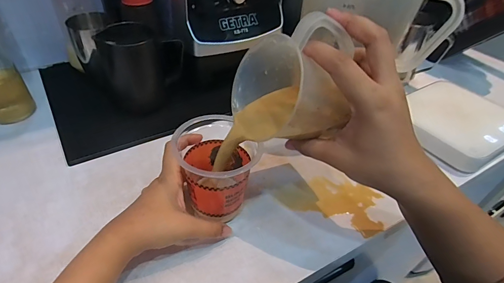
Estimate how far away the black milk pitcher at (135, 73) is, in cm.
46.7
